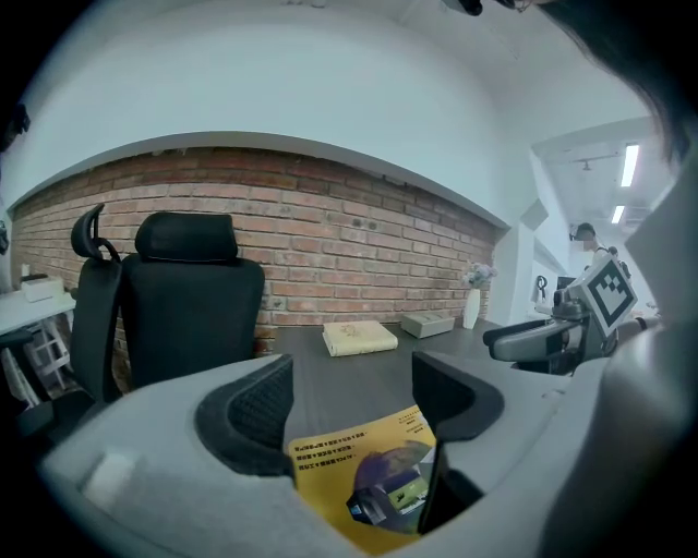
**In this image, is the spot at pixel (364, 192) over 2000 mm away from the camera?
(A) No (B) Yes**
(A)

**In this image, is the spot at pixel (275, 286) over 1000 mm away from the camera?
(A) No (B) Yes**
(A)

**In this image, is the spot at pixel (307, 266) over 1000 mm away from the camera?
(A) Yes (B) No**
(B)

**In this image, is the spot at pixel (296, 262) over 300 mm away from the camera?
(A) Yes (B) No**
(A)

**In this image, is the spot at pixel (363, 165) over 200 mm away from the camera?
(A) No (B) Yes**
(B)

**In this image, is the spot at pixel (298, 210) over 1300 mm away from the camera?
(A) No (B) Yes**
(A)

